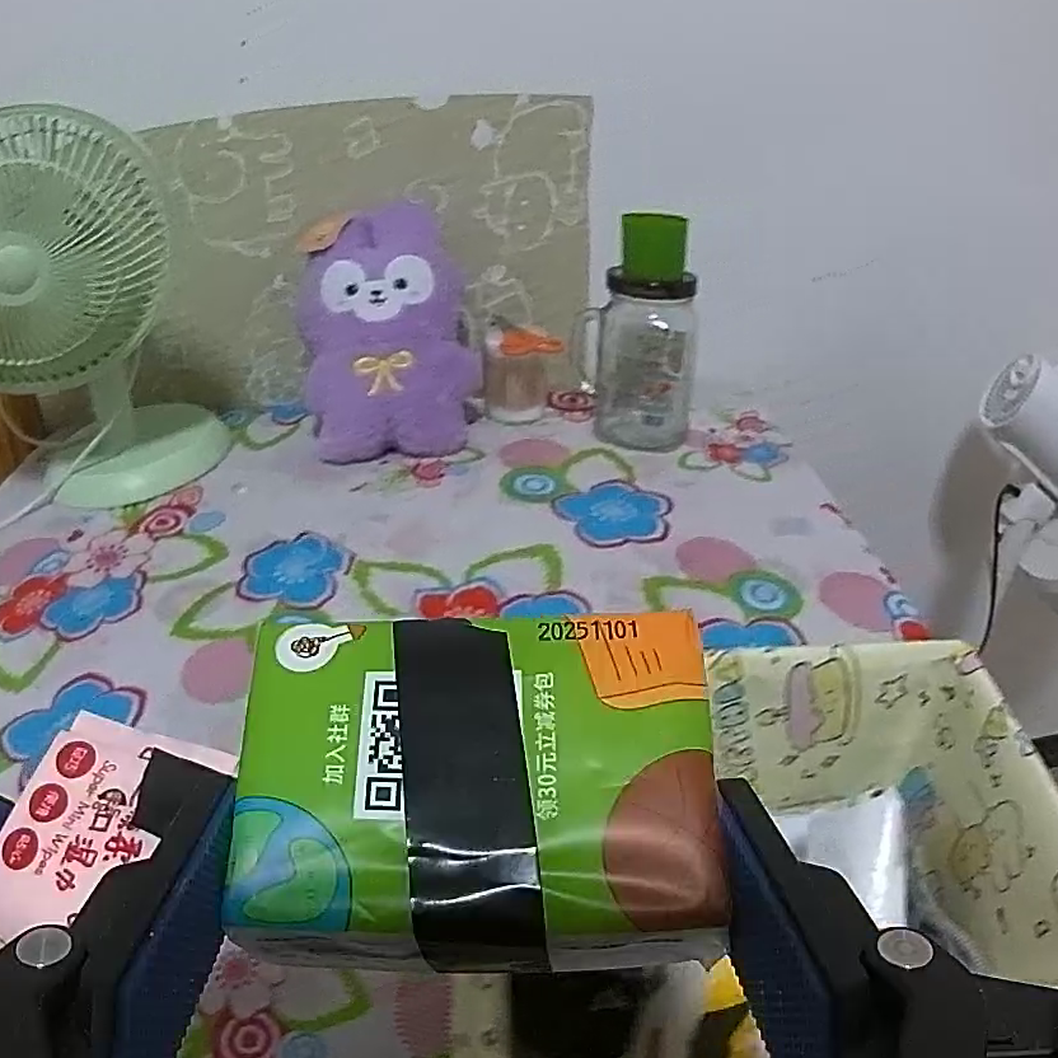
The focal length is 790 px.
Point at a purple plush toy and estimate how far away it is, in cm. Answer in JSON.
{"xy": [379, 349], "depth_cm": 58.3}
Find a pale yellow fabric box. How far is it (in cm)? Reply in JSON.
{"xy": [1028, 797], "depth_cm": 20.7}
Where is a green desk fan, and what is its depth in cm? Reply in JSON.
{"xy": [34, 279], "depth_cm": 43.1}
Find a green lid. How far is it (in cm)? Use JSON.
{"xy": [654, 246], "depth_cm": 53.2}
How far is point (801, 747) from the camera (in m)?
0.279
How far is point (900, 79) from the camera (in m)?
0.546
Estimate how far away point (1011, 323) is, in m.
0.685
